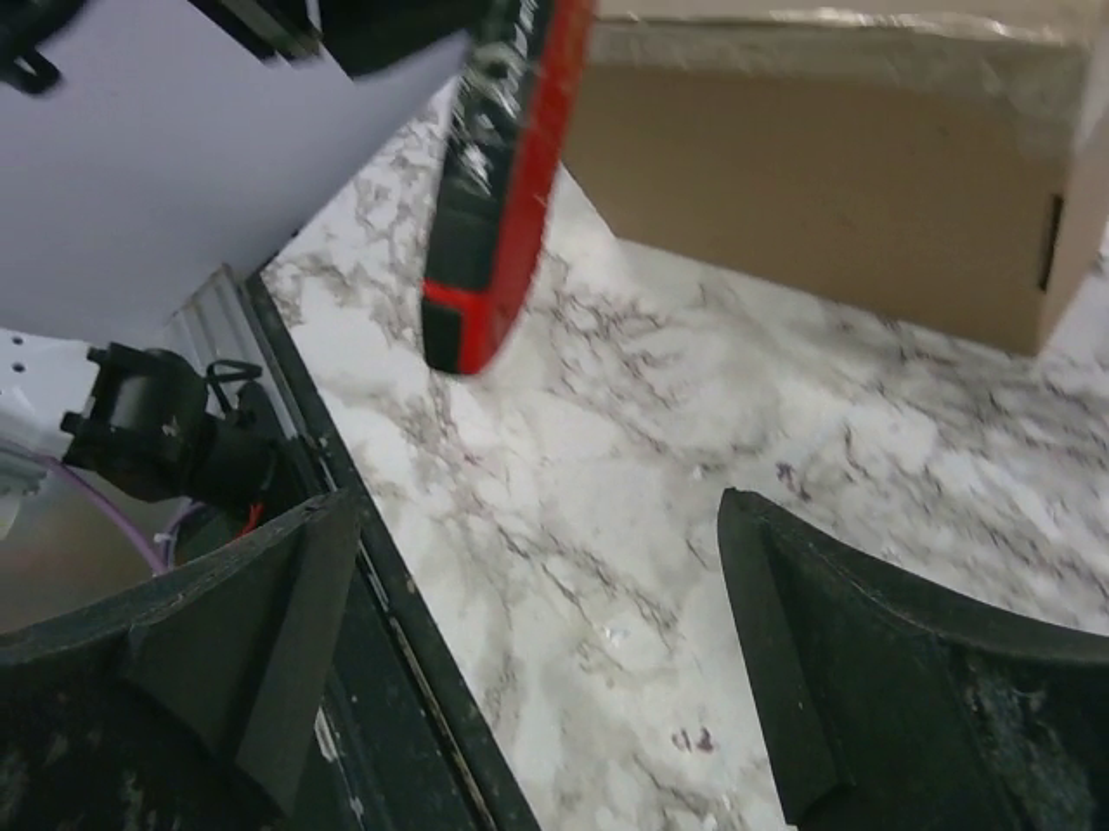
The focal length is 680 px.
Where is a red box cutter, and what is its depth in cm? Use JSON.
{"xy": [522, 77], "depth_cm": 13.5}
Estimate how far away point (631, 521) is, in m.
0.375
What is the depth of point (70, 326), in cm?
67.5
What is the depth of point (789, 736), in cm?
10.4
